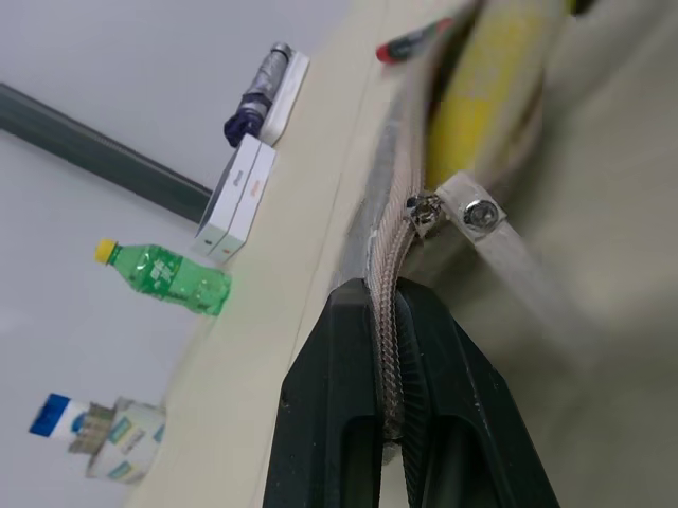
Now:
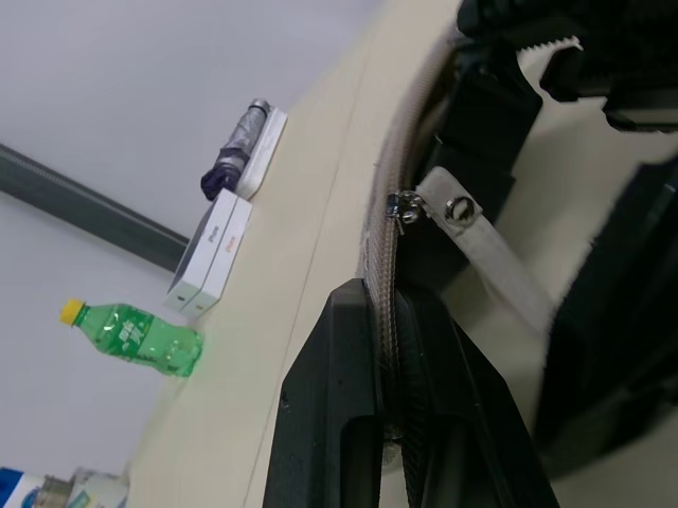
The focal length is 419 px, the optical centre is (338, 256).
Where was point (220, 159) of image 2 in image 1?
[243, 104]
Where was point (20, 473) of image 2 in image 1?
[67, 399]
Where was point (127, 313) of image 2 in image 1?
[158, 253]
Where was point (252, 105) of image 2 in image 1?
[274, 49]
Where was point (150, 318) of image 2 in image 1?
[180, 258]
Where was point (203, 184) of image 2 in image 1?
[227, 130]
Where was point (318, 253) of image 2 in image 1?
[343, 185]
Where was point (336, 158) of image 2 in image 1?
[360, 92]
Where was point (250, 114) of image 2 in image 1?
[272, 59]
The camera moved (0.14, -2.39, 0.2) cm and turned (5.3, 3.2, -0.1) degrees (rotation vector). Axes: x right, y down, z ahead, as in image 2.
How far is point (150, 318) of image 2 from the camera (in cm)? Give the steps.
Match in image 1: (180, 258)
Lens distortion: small
Corrected for the turn = (180, 258) rotated by (-5.3, -3.2, 0.1) degrees = (152, 297)
Disparity in y = 297 - 318 = -21 px
Pixels from centre = 297 - 256 = 41 px
Depth = (focal length × move down - pixels from centre × move ahead) / disparity = (419 × (-2.39) - 41 × 0.2) / (-21) = (-1001.41 - 8.2) / (-21) = -1009.61 / (-21) = 48.1 cm
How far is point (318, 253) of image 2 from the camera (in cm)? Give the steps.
Match in image 1: (343, 185)
Lens distortion: small
Corrected for the turn = (343, 185) rotated by (-5.3, -3.2, 0.1) degrees = (320, 224)
Disparity in y = 224 - 253 = -29 px
Pixels from centre = 224 - 256 = -32 px
Depth = (focal length × move down - pixels from centre × move ahead) / disparity = (419 × (-2.39) - (-32) × 0.2) / (-29) = (-1001.41 - (-6.4)) / (-29) = -995.01 / (-29) = 34.3 cm
